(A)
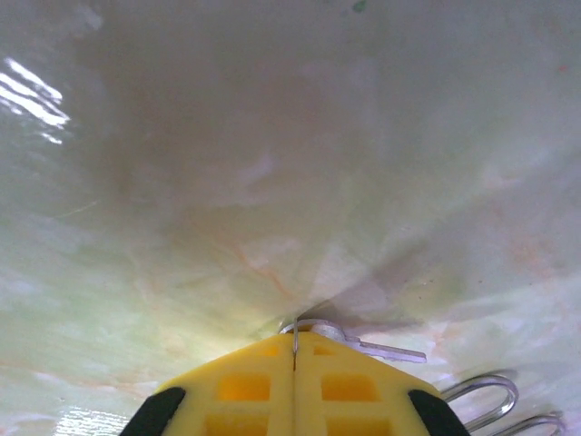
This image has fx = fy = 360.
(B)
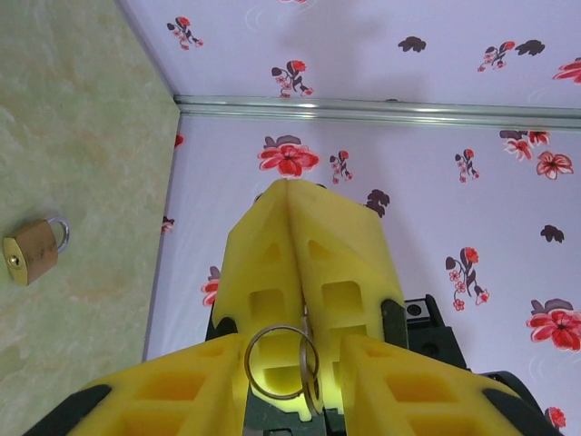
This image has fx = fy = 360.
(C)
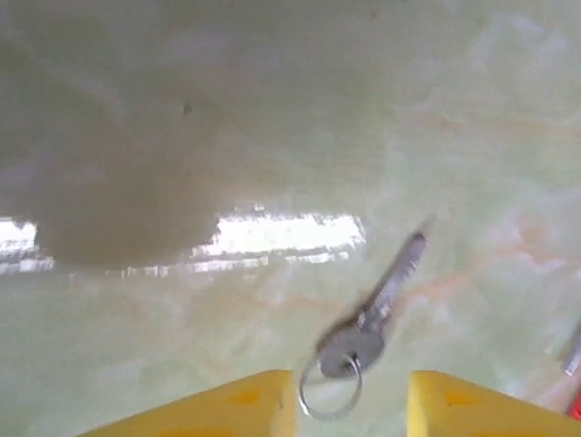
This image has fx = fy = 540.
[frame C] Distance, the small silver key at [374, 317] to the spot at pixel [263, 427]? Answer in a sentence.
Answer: That's roughly 2.7 inches.
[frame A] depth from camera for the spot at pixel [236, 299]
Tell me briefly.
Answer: 3.2 inches from the camera.
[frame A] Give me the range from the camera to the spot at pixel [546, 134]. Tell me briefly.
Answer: About 2.6 inches from the camera.
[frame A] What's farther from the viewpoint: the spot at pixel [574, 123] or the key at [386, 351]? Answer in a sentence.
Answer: The key at [386, 351] is more distant.
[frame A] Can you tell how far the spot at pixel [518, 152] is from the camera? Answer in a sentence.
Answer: The camera is 2.7 inches from the spot at pixel [518, 152].
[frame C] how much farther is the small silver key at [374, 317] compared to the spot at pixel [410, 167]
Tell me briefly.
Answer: 0.8 inches.
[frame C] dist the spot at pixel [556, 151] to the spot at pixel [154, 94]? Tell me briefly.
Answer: Estimated: 3.9 inches.
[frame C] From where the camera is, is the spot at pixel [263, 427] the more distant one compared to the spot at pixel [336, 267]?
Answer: No.
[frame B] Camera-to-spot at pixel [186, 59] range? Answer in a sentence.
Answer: The camera is 23.8 inches from the spot at pixel [186, 59].
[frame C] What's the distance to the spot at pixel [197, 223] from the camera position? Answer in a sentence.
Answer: I'd say 4.2 inches.
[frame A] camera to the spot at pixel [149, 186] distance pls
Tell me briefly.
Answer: About 2.3 inches.
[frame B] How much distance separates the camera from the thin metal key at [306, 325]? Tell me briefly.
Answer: Depth: 3.6 inches.
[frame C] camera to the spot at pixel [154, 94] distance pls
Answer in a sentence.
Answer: The depth is 3.6 inches.
